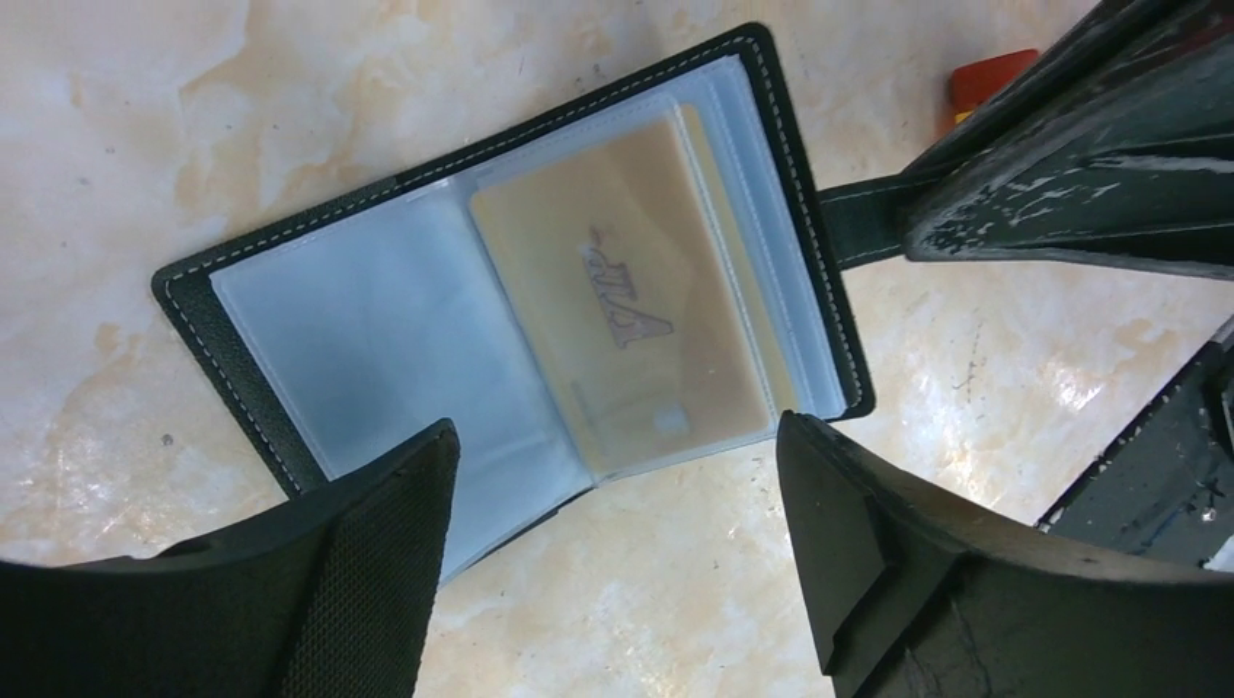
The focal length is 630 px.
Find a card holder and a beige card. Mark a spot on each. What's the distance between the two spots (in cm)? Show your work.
Card holder: pixel (568, 291), depth ≈ 16.1 cm
Beige card: pixel (592, 224), depth ≈ 15.5 cm
Offset across the image ≈ 1.7 cm
Depth offset = 16.1 − 15.5 = 0.6 cm
Distance = √(offset across the image² + depth offset²) = √(1.7² + 0.6²) = 1.8 cm
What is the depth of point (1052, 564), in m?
0.063
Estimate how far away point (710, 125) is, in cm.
14.5
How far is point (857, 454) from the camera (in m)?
0.118
